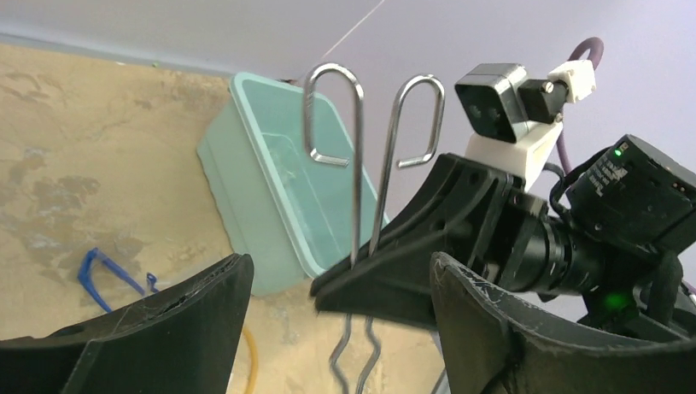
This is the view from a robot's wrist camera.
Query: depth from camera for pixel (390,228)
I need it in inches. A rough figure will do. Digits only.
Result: 9
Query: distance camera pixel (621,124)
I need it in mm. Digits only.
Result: 572
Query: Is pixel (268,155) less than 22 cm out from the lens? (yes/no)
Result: no
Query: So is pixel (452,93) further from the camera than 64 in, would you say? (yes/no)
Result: no
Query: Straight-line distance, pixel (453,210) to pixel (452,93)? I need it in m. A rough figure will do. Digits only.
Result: 0.56
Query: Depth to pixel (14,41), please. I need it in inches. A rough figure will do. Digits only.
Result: 17
